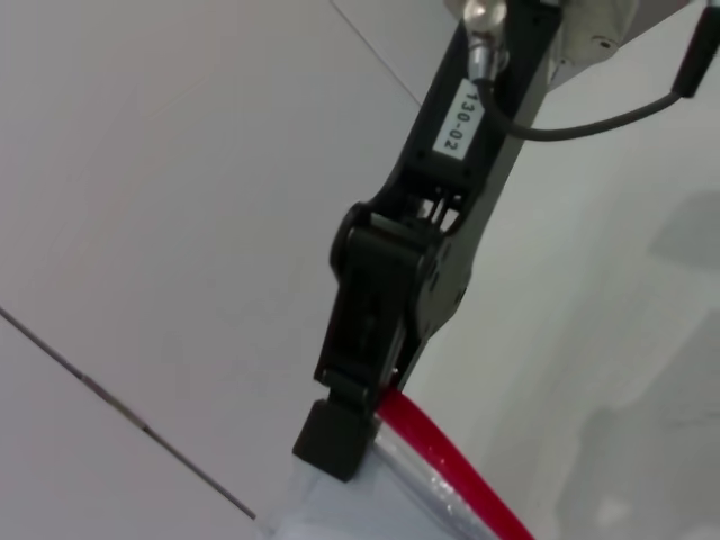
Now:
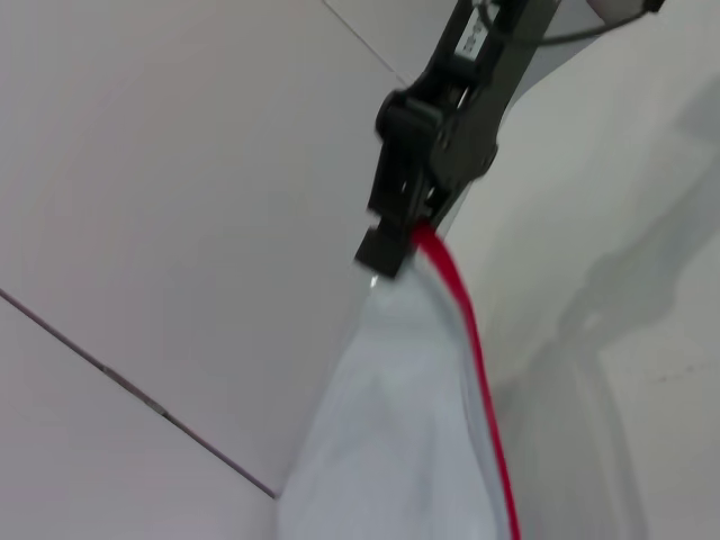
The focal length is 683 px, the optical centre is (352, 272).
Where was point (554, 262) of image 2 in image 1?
[560, 280]
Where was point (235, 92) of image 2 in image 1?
[238, 86]
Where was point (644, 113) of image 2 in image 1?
[658, 132]
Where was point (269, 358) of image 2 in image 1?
[260, 362]
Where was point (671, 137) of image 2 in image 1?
[687, 159]
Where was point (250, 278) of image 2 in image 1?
[244, 278]
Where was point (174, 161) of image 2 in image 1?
[172, 153]
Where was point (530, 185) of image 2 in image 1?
[536, 198]
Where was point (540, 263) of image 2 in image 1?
[545, 280]
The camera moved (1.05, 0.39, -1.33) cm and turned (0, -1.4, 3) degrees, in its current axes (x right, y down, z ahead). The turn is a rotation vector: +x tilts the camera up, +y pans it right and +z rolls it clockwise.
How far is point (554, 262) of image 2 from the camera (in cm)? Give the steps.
In image 1: (560, 280)
Lens distortion: small
Corrected for the turn = (560, 280) rotated by (0, 1.4, -3) degrees = (579, 269)
Shift in x = 579 − 554 = 25 px
Pixels from centre = 579 − 352 = 227 px
Depth = (focal length × move right − pixels from centre × move ahead) / shift = (683 × 1.05 − 227 × (-1.33)) / 25 = (717.15 − (-301.91)) / 25 = 1019.06 / 25 = 40.8 cm
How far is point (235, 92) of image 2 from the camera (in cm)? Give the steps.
In image 1: (238, 86)
Lens distortion: small
Corrected for the turn = (238, 86) rotated by (0, 1.4, -3) degrees = (246, 92)
Shift in x = 246 − 235 = 11 px
Pixels from centre = 246 − 352 = -106 px
Depth = (focal length × move right − pixels from centre × move ahead) / shift = (683 × 1.05 − (-106) × (-1.33)) / 11 = (717.15 − 140.98) / 11 = 576.17 / 11 = 52.4 cm
